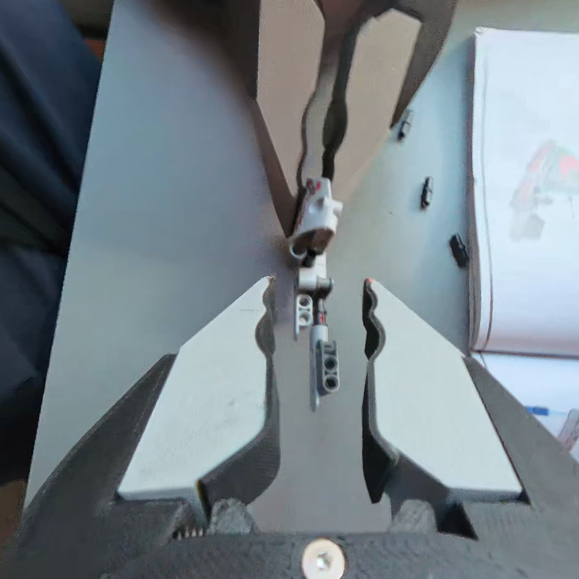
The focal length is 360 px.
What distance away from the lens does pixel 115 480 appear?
0.212 ft

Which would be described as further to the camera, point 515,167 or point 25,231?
point 25,231

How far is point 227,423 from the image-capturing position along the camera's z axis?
0.075 metres

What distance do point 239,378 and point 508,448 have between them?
0.060 m

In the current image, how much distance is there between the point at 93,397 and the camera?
20.5cm

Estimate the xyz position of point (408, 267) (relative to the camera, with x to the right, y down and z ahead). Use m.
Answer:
(0.068, -0.012, 0.197)

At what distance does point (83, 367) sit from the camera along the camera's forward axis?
21.1 cm

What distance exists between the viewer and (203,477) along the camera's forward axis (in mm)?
64

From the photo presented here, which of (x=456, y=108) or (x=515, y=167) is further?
(x=456, y=108)

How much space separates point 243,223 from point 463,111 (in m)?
0.148

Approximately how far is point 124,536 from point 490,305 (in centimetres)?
17.1

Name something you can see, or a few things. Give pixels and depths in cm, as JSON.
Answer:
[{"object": "lego assembly", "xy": [317, 305], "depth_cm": 16.2}]

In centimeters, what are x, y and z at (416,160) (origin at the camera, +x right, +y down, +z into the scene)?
(7.6, -7.6, 21.2)

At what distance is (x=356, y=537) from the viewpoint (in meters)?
0.049

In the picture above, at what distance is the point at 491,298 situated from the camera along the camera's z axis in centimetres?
16.9

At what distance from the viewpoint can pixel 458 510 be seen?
0.184 ft

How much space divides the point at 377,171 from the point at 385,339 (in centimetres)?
14.6
